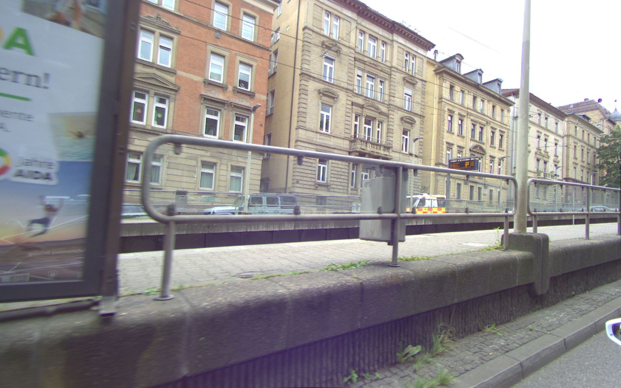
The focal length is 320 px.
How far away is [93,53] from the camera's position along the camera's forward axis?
1.57 metres

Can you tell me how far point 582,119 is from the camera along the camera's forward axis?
2203 inches

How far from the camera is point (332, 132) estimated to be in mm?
25740

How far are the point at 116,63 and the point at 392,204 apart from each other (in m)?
2.23

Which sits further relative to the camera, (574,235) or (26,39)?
(574,235)

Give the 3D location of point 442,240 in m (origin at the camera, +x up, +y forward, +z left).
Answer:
(-0.62, 4.60, -1.87)

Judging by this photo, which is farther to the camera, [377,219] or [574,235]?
[574,235]

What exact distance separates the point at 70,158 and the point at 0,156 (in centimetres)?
25

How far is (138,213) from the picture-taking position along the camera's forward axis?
173 cm

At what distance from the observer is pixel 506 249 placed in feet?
12.7

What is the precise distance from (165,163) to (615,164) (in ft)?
250

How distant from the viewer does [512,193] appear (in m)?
4.14

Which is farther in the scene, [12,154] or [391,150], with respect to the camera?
[391,150]

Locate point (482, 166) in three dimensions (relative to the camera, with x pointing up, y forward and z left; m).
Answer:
(3.52, 38.44, -20.51)

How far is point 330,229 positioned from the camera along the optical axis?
13032mm

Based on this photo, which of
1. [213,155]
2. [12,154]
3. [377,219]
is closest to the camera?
[12,154]

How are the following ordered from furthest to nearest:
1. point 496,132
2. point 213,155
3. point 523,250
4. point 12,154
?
point 496,132
point 213,155
point 523,250
point 12,154

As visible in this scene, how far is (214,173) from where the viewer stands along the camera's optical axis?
67.2 feet

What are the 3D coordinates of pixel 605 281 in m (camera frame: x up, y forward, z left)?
(-1.41, 5.49, -5.06)

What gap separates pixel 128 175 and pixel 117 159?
5.6 inches

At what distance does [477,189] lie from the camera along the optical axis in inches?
1497

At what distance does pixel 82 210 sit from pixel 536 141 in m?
57.6

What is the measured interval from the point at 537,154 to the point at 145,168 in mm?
56591
